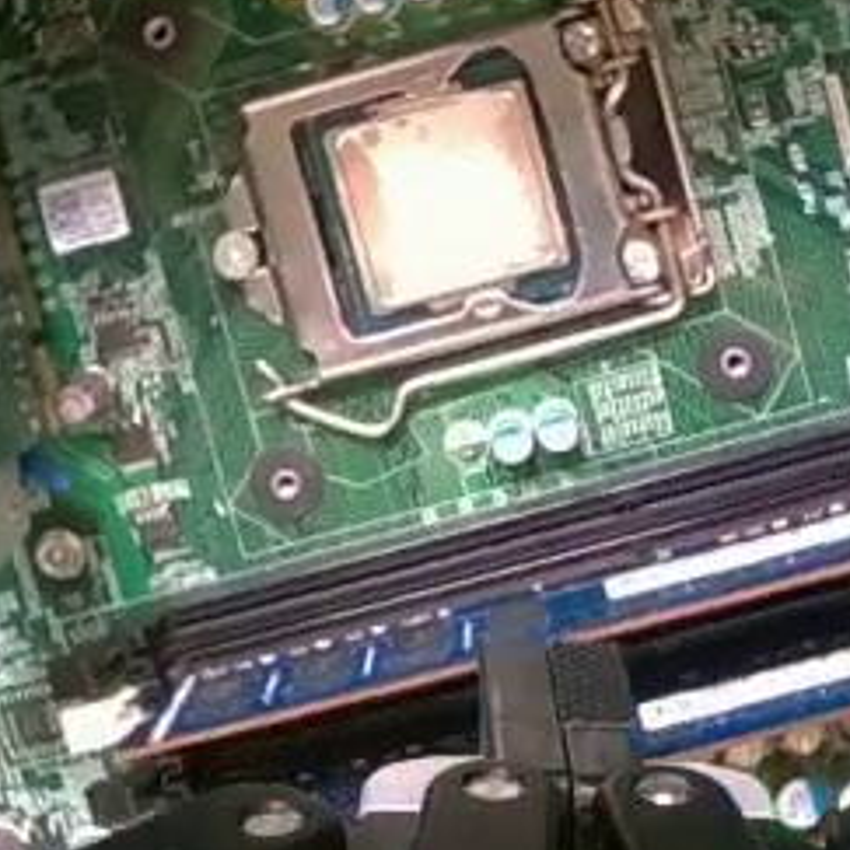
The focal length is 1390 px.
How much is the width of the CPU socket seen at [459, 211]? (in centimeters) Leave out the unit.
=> 5.1
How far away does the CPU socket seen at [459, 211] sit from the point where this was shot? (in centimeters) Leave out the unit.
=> 21.7
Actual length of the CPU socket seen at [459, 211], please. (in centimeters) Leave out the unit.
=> 7.3
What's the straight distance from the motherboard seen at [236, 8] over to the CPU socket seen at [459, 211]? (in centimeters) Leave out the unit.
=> 4.8
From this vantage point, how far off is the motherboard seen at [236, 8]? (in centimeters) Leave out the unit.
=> 22.1
